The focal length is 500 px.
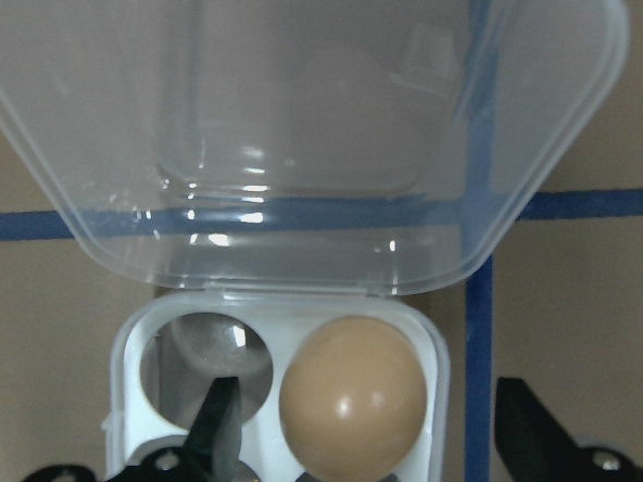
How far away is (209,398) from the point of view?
0.132m

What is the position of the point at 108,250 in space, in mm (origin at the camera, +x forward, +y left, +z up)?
(181, 77, -3)

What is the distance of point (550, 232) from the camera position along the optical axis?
18.8cm

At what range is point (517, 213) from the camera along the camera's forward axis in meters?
0.186

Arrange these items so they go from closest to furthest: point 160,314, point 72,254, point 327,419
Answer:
point 327,419 < point 160,314 < point 72,254

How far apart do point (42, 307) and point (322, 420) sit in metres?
0.115

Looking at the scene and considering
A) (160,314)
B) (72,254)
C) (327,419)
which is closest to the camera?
(327,419)

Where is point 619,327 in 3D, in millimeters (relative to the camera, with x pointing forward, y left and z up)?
(194, -114, -33)

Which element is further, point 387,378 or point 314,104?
point 314,104

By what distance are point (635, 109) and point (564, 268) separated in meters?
0.064

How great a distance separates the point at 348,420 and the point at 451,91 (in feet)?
0.386

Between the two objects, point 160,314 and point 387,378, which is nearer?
point 387,378

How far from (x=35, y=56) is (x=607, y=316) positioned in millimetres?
229

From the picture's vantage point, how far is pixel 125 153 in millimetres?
177

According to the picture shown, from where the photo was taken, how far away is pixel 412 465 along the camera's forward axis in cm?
16.6

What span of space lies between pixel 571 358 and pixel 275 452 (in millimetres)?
118

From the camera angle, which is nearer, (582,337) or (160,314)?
(160,314)

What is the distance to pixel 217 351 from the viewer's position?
6.94 inches

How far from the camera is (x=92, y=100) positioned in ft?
0.570

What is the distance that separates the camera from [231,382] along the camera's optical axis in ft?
0.459

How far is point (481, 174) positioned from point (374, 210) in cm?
4.2

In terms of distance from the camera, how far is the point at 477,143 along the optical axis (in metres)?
0.183

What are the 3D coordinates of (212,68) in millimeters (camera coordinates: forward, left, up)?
(174, 38, 60)
